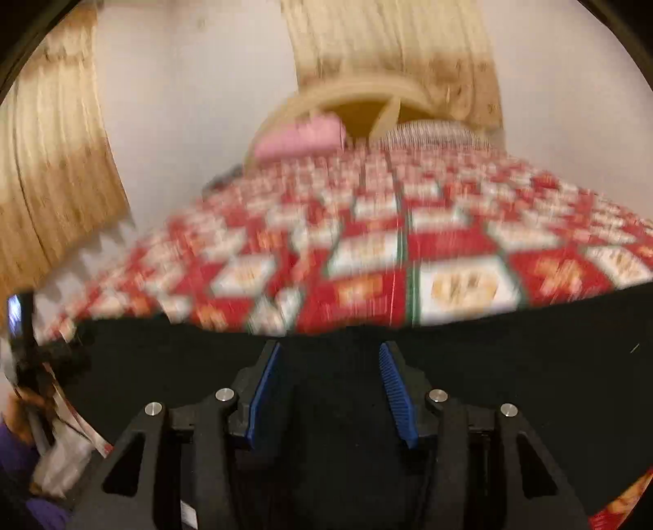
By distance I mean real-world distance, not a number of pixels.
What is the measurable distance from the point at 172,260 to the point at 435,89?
180.5 centimetres

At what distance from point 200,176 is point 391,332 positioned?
2.403 m

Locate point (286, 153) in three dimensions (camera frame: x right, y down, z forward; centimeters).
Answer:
(-25.3, -76.3, 134.3)

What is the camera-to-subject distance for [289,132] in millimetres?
1346

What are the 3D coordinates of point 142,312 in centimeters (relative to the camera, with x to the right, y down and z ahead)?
(-27.7, 4.7, 29.5)

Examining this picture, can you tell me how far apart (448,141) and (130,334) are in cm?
155.1

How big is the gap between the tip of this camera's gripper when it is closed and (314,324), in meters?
0.066

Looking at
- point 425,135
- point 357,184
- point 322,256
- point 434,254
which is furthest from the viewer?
point 425,135

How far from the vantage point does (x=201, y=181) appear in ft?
6.502

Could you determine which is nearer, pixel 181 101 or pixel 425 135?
pixel 425 135

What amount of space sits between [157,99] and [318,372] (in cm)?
239.9

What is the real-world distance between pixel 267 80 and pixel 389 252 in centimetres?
199.7

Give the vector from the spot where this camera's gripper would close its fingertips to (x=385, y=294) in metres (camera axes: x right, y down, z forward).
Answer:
(0.042, -0.026, 0.063)

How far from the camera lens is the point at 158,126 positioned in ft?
4.550

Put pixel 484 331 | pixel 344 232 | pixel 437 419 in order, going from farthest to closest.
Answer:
pixel 344 232 → pixel 484 331 → pixel 437 419

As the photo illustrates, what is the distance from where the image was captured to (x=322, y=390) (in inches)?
5.06

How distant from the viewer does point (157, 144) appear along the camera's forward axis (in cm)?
142.4

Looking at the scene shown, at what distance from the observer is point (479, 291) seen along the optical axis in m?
0.157

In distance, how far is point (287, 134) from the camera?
4.408 ft

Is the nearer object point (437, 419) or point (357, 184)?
point (437, 419)

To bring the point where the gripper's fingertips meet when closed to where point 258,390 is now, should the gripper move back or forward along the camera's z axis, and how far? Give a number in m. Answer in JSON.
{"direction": "back", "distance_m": 0.051}

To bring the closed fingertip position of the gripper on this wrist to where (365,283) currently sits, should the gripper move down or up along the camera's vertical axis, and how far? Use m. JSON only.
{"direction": "up", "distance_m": 0.034}

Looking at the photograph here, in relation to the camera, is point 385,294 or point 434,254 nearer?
point 385,294

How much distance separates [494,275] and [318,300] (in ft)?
0.491

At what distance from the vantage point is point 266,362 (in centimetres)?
9.6

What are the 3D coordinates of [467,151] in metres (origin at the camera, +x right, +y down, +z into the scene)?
(0.621, -0.585, 0.897)

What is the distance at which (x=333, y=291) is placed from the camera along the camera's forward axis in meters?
0.224
